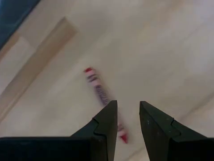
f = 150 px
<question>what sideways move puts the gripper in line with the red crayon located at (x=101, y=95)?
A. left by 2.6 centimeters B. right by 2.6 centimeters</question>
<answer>A</answer>
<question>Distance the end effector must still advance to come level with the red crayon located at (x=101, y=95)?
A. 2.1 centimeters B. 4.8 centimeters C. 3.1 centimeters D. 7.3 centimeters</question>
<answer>B</answer>
